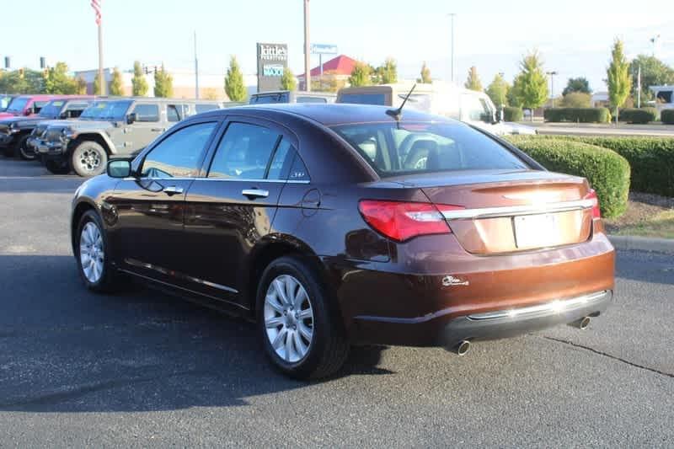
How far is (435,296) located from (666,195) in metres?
8.59

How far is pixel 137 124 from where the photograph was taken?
1856 cm

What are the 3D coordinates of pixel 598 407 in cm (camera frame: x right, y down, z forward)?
(141, 98, 426)

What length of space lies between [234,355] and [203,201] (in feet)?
3.48

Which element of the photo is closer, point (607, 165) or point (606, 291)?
point (606, 291)

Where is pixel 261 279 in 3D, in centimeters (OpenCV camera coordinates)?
(-46, 34, 489)

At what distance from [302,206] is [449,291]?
104cm

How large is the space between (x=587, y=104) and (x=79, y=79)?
47364mm

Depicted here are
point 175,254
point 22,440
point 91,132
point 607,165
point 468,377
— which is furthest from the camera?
point 91,132

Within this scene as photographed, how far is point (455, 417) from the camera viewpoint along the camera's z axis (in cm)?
412

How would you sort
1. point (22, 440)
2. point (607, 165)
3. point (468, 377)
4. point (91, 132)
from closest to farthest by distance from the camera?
point (22, 440)
point (468, 377)
point (607, 165)
point (91, 132)

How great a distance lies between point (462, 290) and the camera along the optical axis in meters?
4.11

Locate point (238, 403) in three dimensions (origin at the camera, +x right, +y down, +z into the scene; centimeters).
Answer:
(-54, 98, 433)

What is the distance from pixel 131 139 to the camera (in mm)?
18562

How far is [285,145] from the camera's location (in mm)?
5020

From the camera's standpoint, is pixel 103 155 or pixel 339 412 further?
pixel 103 155

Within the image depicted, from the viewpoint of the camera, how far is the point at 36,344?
17.7 feet

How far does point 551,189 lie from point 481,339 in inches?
38.1

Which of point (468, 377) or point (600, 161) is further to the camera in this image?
point (600, 161)

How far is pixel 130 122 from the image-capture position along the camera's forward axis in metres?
18.4

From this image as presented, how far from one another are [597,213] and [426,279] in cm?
143

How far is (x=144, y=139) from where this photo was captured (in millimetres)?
18609

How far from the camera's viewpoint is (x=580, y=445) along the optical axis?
3.78m
